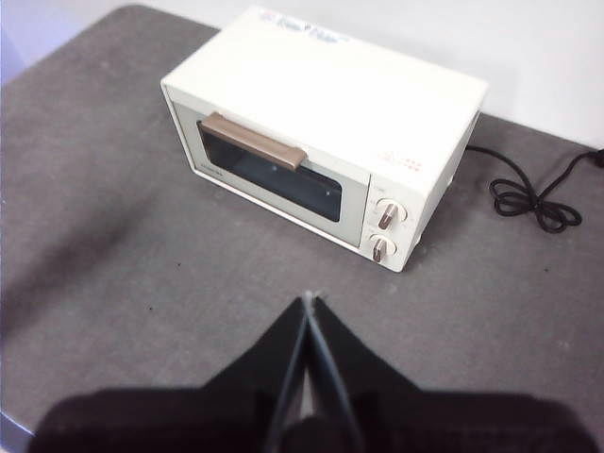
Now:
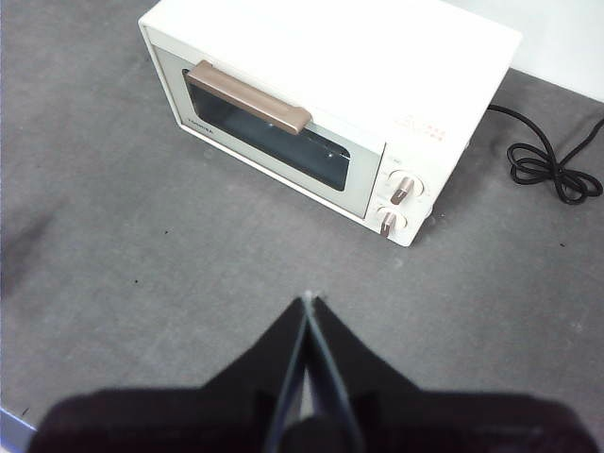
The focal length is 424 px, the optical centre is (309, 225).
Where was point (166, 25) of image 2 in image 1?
[184, 85]
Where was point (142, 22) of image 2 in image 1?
[163, 82]
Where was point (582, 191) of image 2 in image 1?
[562, 220]
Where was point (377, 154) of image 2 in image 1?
[365, 184]
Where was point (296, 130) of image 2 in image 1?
[293, 166]
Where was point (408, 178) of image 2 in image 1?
[392, 205]
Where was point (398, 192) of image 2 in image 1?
[384, 217]
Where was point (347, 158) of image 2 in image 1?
[340, 190]
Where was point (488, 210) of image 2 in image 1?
[475, 240]
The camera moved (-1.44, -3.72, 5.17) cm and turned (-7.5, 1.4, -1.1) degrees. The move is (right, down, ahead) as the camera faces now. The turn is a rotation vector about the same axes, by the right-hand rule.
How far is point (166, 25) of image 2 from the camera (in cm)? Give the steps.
Match in image 1: (184, 85)
Lens distortion: small
Without the rotation = (184, 85) rotated by (7.5, -1.4, 1.1) degrees = (169, 16)
Shift in y = 16 - 25 = -9 px, too small to triangulate
Depth ≈ 44.5 cm
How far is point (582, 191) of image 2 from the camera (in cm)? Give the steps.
Match in image 1: (562, 220)
Lens distortion: small
Without the rotation = (562, 220) rotated by (7.5, -1.4, 1.1) degrees = (551, 169)
Shift in x = 551 - 582 = -31 px
Pixels from centre = 551 - 309 = 242 px
Depth = (focal length * move right - pixels from centre * move ahead) / shift = (424 * (-1.44) - 242 * 5.17) / (-31) = (-610.56 - 1251.14) / (-31) = -1861.7 / (-31) = 60.1 cm
